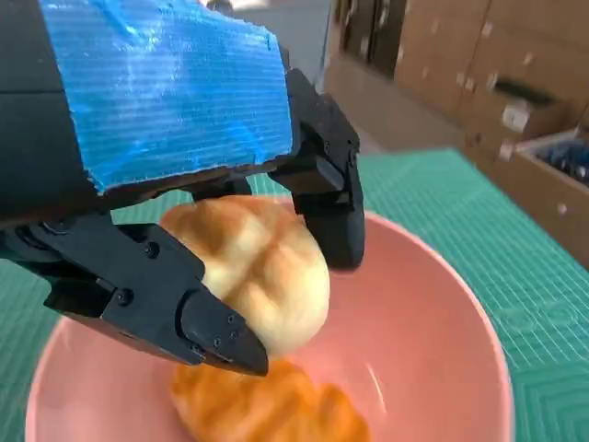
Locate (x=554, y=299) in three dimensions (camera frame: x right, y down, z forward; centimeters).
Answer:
(21.4, 6.3, 29.3)

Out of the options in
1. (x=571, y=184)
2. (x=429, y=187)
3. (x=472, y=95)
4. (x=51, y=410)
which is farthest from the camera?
(x=472, y=95)

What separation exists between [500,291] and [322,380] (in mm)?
174

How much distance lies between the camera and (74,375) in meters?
0.158

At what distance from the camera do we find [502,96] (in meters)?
1.558

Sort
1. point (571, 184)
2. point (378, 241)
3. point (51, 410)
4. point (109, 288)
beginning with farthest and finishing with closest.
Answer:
point (571, 184) → point (378, 241) → point (51, 410) → point (109, 288)

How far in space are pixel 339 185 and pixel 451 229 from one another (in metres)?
0.278

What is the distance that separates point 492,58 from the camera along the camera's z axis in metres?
1.800

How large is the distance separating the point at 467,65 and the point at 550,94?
1.631 feet

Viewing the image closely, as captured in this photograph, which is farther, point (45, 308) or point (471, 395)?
point (45, 308)

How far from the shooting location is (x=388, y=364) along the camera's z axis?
0.228 metres

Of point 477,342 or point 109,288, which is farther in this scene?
point 477,342

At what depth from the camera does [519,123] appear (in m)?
1.494

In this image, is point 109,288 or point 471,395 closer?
point 109,288

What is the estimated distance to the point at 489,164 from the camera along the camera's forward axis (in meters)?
1.667

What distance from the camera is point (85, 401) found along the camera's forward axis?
0.525 ft

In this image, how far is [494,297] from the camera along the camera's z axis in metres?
0.294

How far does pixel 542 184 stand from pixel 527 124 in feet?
1.010

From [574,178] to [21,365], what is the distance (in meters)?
1.615

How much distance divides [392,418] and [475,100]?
1824 millimetres

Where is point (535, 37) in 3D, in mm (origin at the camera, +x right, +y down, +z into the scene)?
(1082, -832, 1599)

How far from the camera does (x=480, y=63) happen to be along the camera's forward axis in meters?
1.870

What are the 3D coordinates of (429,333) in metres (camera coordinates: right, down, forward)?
(0.080, 0.065, 0.211)
